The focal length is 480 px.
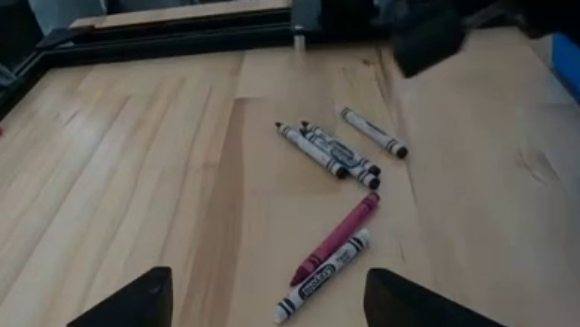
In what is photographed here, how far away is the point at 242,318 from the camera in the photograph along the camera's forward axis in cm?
25.4

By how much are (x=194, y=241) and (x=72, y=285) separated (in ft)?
0.266

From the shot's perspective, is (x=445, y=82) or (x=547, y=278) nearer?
(x=547, y=278)

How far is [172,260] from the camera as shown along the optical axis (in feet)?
0.965

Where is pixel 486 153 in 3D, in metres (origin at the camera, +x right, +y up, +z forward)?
(0.139, 0.006, 0.365)

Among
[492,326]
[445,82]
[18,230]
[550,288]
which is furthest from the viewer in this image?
[445,82]

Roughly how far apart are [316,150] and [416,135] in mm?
81

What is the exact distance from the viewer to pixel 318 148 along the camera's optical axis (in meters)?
0.372

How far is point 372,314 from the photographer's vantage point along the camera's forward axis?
0.103 metres

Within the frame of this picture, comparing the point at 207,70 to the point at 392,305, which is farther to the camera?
the point at 207,70

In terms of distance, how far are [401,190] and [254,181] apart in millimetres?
103

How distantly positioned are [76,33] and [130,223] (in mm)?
397

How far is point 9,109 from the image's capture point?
0.493m

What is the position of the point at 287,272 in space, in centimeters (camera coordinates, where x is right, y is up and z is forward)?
(-0.2, -6.4, 28.0)

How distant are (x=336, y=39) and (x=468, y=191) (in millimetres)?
275

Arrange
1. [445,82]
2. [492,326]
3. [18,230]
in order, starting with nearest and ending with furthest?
[492,326]
[18,230]
[445,82]

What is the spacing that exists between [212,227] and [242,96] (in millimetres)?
186

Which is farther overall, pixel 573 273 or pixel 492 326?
pixel 573 273

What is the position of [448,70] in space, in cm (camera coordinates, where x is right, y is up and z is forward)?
(14.3, 8.4, 47.5)

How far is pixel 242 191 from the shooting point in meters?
0.347

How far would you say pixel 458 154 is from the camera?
1.200 ft

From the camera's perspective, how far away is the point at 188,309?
26.0 cm

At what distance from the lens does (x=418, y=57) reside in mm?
238
